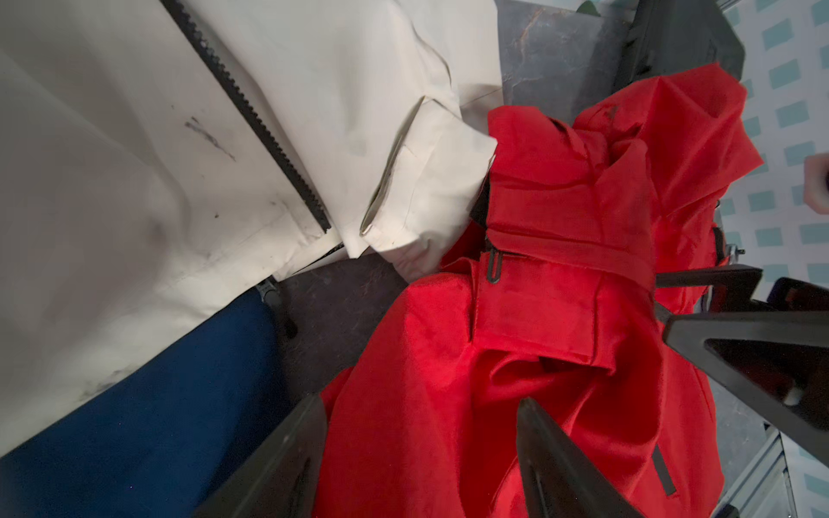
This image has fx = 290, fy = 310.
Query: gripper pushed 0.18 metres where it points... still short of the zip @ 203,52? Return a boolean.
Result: false
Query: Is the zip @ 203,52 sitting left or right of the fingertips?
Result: From what I can see, left.
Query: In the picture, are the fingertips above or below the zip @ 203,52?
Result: In the picture, the fingertips are below the zip @ 203,52.
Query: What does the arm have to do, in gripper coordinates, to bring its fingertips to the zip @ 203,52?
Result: It's 0.102 metres left, 0.105 metres up and 0.100 metres forward in the gripper's frame.
